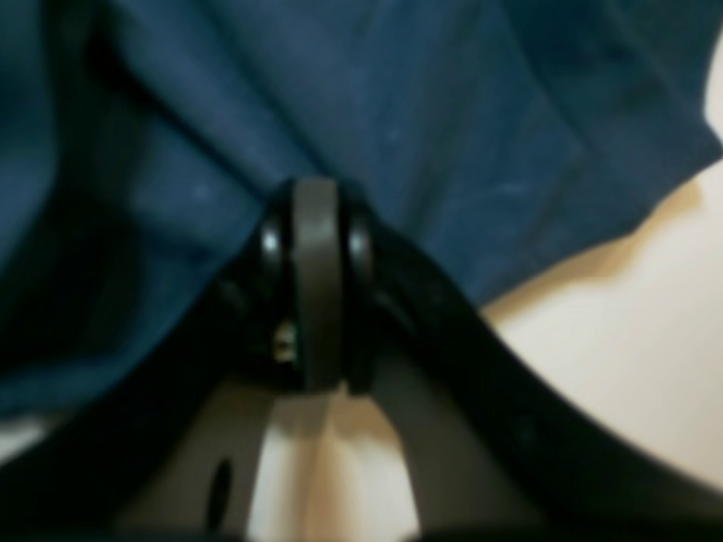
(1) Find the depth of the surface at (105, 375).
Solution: 4.1 inches.
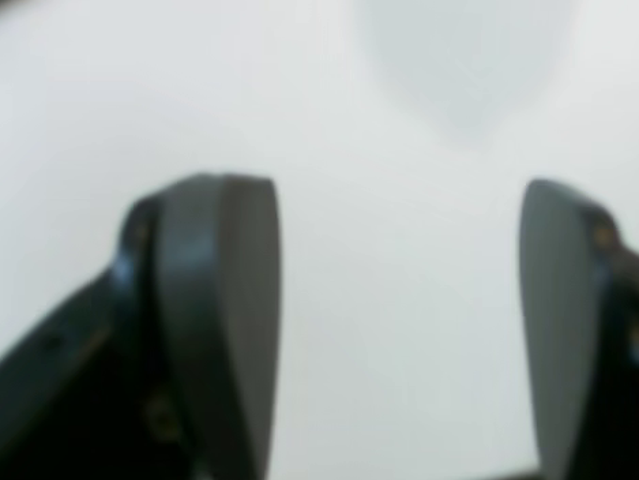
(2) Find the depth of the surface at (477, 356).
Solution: 8.5 inches.
